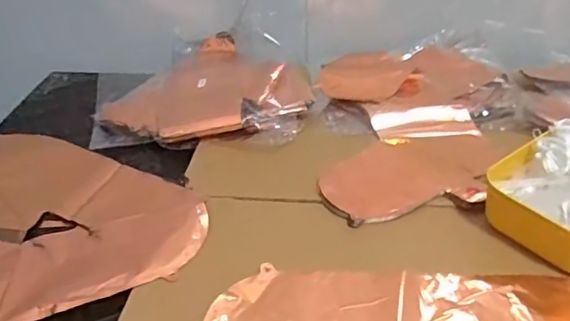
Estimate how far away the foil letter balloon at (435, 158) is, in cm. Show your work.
Endpoints: (321, 75), (500, 75)
True span ≈ 24.6 cm
Span in the image = 500 - 321 = 179 px
Focal length ≈ 540 px
Distance = focal length · true span / span in the image = 540 · 24.6 / 179 = 74.2 cm
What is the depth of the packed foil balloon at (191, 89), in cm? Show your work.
Endpoints: (101, 126), (295, 64)
True span ≈ 31.4 cm
Span in the image = √((295 - 101)² + (126 - 64)²) = 204 px
Distance = focal length · true span / span in the image = 540 · 31.4 / 204 = 83.1 cm
